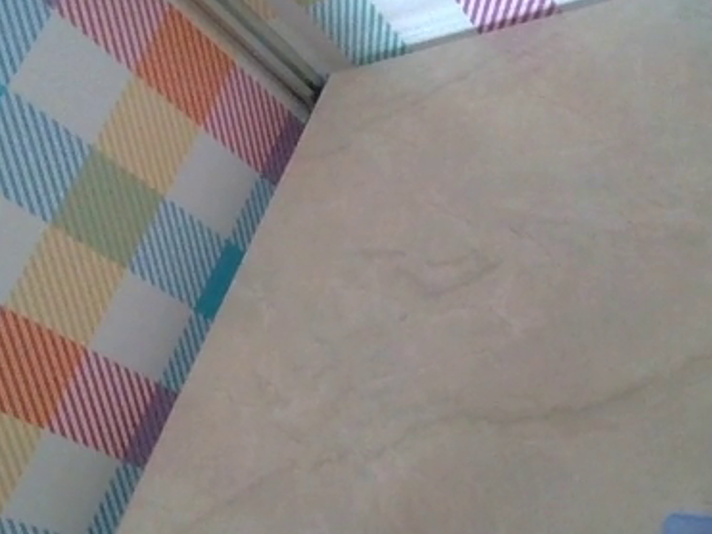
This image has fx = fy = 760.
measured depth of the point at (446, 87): 69.2 centimetres.
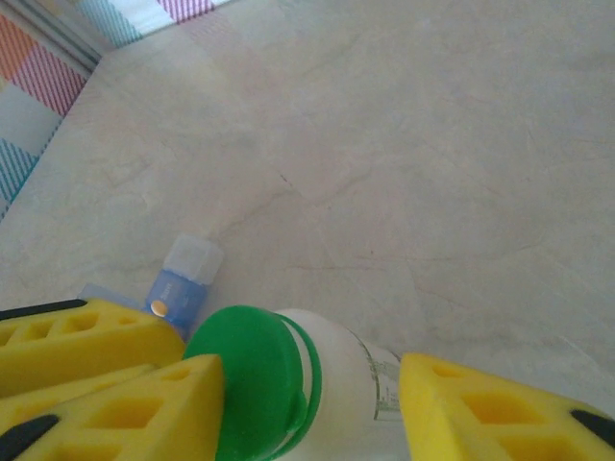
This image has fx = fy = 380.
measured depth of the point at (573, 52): 20.5 centimetres.
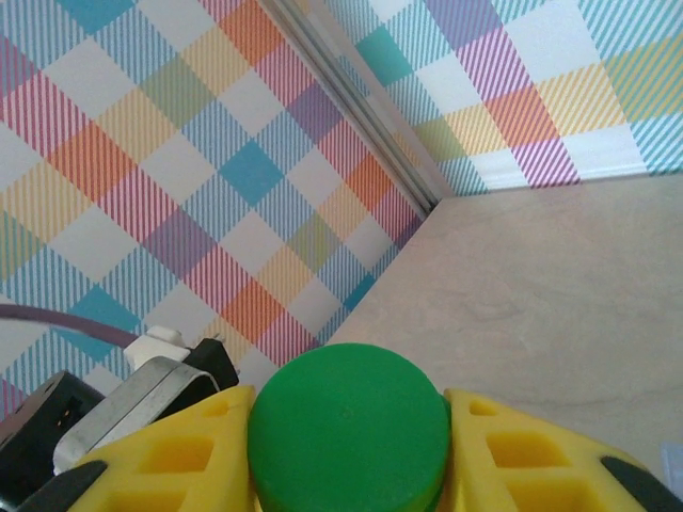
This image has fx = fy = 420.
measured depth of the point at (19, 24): 57.7 centimetres.
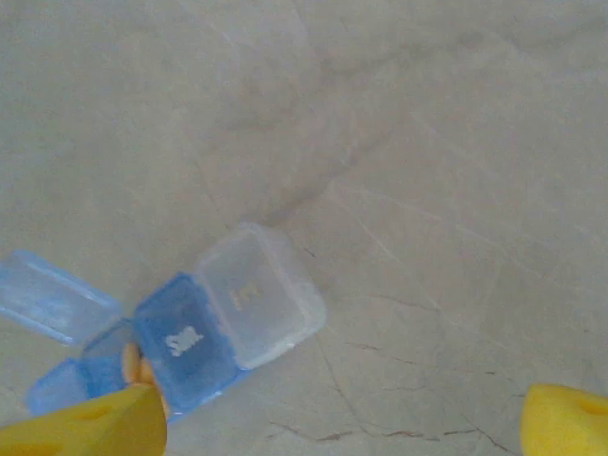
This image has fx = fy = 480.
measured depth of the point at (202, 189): 18.7 centimetres.
